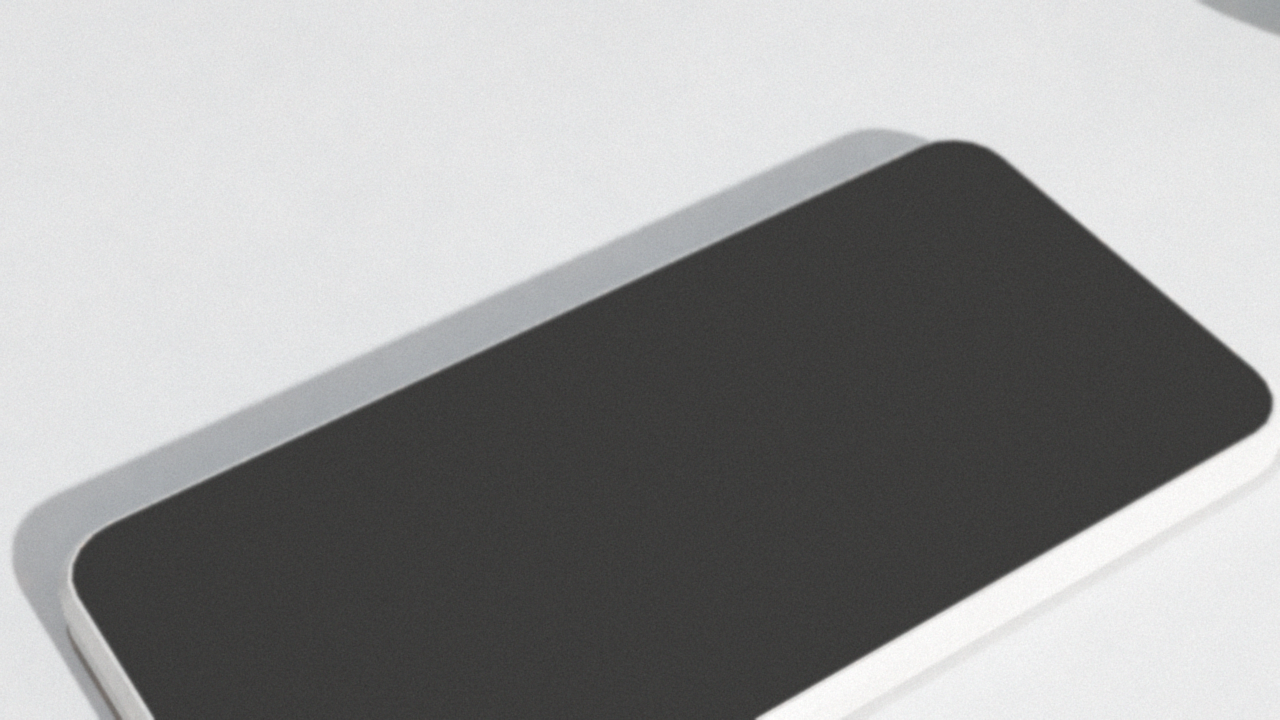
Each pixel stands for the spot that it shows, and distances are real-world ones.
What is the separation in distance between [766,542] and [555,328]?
1.83 inches

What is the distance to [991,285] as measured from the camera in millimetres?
311

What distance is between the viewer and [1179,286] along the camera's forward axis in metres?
0.32

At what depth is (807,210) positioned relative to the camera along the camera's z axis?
1.055 feet

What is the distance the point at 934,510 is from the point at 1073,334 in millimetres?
38

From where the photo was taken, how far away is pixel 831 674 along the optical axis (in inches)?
10.44

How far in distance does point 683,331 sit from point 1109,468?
6.0 cm

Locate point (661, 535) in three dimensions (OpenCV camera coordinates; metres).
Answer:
(0.003, 0.022, 0.280)

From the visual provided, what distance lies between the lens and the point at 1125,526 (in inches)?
11.13

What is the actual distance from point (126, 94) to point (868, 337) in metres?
0.13

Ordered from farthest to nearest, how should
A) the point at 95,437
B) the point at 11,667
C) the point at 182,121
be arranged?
the point at 182,121 > the point at 95,437 > the point at 11,667

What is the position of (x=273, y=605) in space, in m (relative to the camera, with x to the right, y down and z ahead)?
(-0.045, 0.030, 0.272)

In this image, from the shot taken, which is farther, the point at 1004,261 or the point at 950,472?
the point at 1004,261

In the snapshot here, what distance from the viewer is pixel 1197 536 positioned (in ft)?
0.95

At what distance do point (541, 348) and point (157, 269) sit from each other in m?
0.06

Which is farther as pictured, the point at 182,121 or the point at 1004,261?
the point at 182,121

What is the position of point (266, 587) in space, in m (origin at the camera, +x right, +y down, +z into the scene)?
(-0.046, 0.028, 0.274)

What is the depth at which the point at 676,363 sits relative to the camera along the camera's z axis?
301 millimetres

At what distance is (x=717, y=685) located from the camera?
0.26m

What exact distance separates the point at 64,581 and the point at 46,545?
0.050 ft

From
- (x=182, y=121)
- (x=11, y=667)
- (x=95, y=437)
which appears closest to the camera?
(x=11, y=667)

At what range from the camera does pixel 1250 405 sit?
0.969ft

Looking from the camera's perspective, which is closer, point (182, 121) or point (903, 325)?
point (903, 325)
